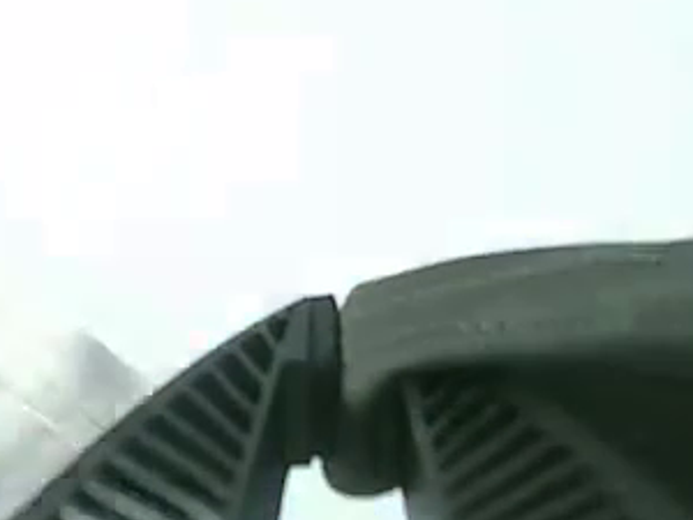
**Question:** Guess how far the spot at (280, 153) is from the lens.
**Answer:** approximately 55.2 centimetres

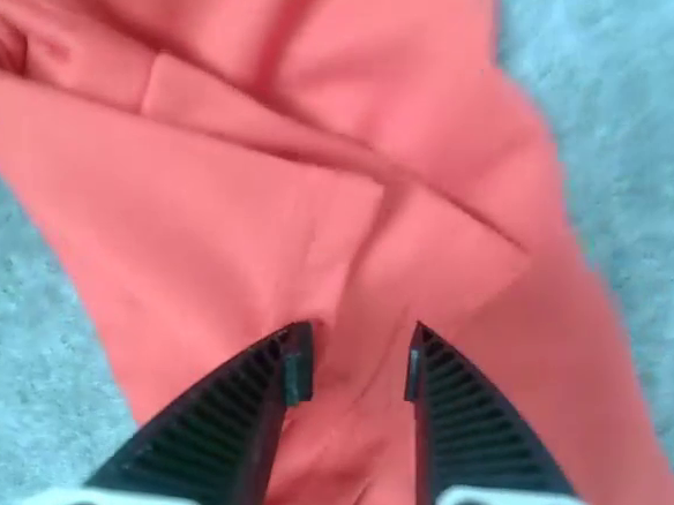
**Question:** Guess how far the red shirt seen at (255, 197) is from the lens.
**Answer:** approximately 12.8 centimetres

